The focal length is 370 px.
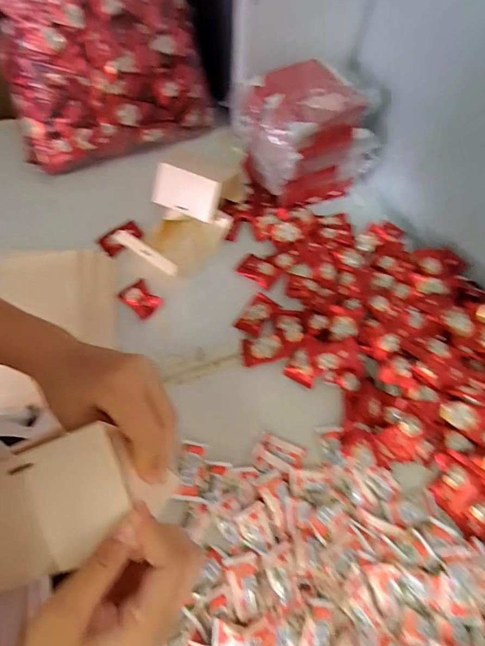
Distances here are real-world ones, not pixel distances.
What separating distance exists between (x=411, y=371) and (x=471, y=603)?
29.6cm

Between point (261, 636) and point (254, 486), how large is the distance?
152mm

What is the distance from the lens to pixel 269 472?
505mm

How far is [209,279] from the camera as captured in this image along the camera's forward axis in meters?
0.682

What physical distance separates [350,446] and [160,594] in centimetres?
39.3

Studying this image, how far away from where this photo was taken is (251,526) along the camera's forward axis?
0.476 meters

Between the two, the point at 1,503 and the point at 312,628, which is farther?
the point at 312,628

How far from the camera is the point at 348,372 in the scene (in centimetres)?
58.9

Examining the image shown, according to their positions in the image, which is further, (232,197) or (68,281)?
(232,197)

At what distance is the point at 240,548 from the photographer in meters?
0.476

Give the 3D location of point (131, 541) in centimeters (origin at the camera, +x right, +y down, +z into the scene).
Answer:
(-6.3, 12.4, 21.6)

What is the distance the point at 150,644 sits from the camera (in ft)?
0.631

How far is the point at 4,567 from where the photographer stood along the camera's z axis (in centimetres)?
24.0

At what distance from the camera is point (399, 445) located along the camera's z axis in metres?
0.532

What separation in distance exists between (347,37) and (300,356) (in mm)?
930

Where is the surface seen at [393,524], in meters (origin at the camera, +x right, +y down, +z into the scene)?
(0.207, 0.275, 0.500)

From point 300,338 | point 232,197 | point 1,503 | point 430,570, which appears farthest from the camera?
point 232,197

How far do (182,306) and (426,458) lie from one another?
0.458 metres

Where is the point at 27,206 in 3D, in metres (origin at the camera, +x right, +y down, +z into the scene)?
(-0.453, -0.247, 0.794)

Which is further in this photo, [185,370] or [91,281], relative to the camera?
[91,281]

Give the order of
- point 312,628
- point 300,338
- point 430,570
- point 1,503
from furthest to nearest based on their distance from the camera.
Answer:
point 300,338
point 430,570
point 312,628
point 1,503

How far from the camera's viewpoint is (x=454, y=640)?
1.424 ft

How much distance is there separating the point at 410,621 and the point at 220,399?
0.368 m
